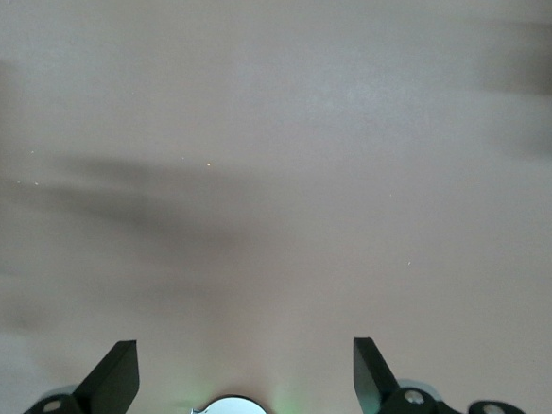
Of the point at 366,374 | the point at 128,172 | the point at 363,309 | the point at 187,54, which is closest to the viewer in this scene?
the point at 366,374

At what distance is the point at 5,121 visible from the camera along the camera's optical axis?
61.9 cm

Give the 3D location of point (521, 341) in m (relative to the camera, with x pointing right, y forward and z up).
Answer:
(0.457, 0.677, -0.251)

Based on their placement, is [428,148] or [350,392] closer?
[428,148]

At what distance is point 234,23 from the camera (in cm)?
57.5

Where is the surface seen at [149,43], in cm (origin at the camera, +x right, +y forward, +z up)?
(-20.3, 58.5, 26.3)

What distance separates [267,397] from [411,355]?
0.293 metres

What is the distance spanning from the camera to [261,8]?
569mm

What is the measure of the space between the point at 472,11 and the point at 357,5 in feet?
0.570

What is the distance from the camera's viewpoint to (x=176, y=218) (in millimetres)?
647

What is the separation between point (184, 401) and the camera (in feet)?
2.401

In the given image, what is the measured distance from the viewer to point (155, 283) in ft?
2.218

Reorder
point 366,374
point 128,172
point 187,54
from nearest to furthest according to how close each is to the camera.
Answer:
point 366,374 → point 187,54 → point 128,172

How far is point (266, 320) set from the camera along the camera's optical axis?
2.248 ft

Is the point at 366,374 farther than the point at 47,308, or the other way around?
the point at 47,308

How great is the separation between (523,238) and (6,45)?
0.928 meters

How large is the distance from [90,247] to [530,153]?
78.0 centimetres

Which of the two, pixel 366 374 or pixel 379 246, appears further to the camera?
pixel 379 246

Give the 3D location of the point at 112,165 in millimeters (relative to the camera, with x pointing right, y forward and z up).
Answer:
(-285, 630, 71)

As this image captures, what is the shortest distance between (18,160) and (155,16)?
1.139 ft

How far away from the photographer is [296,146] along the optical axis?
0.613 meters

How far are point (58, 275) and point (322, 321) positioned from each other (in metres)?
0.507

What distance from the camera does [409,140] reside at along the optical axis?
0.605m
